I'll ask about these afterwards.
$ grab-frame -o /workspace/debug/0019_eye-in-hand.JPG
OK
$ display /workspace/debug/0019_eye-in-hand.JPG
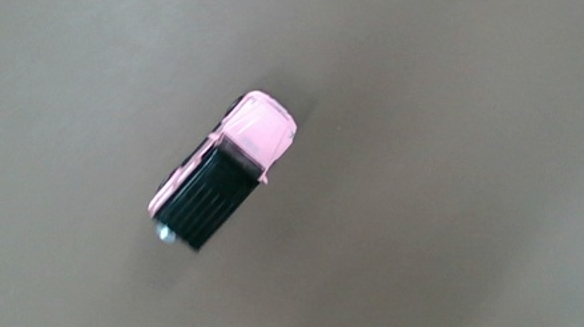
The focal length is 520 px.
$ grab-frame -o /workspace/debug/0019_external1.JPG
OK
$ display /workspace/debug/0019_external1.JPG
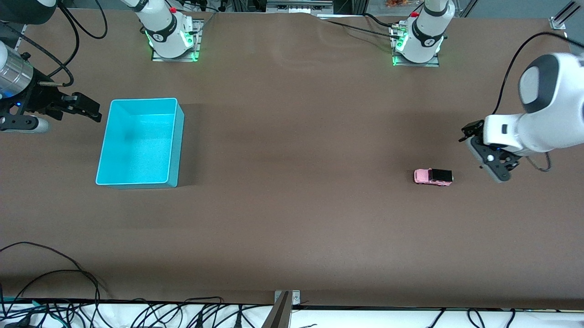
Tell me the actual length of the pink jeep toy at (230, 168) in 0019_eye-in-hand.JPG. Lengthwise, the pink jeep toy at (230, 168) in 0019_eye-in-hand.JPG comes in at around 136 millimetres.
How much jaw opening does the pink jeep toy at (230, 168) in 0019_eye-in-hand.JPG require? The width across the pink jeep toy at (230, 168) in 0019_eye-in-hand.JPG works out to 52 millimetres.
